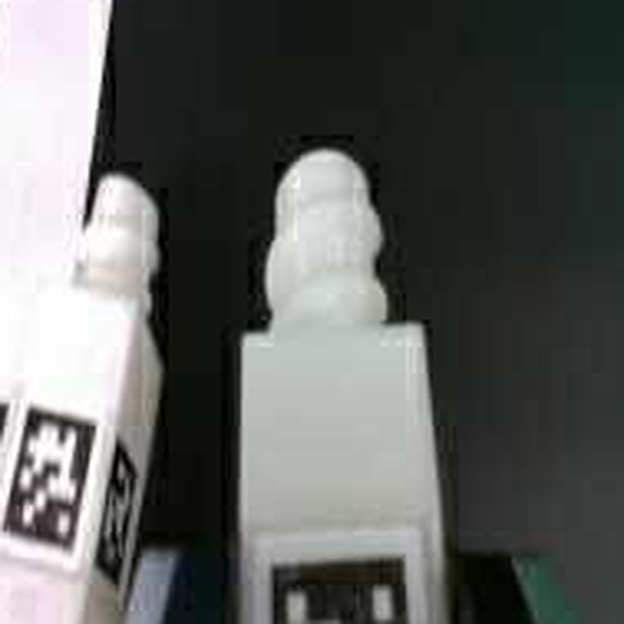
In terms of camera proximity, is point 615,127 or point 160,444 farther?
point 615,127

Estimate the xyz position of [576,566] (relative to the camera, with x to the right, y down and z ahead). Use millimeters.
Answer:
(79, 43, 158)

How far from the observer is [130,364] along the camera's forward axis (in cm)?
14.3

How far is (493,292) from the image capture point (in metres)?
0.179

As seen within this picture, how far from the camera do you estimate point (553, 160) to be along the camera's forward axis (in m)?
0.192

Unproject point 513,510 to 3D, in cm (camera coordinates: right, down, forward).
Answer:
(6.2, 3.4, 16.2)

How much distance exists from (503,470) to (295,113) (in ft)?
0.332

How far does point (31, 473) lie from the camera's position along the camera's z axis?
0.132 meters

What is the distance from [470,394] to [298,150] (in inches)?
3.06

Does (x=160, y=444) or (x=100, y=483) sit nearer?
(x=100, y=483)

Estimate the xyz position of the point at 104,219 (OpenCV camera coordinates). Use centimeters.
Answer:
(-6.3, -1.6, 15.7)

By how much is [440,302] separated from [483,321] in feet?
0.047

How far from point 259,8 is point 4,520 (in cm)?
13.8

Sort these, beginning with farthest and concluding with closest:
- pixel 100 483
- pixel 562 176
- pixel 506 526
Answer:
1. pixel 562 176
2. pixel 506 526
3. pixel 100 483

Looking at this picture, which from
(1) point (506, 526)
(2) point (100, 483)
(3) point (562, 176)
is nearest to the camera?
(2) point (100, 483)

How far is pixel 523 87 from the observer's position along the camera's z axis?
20.0 cm

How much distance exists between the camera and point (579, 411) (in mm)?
170

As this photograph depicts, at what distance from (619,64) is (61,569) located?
216 mm

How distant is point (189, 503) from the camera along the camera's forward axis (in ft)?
0.527

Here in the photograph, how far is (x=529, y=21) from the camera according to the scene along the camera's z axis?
20.9cm

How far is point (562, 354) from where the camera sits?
174 millimetres
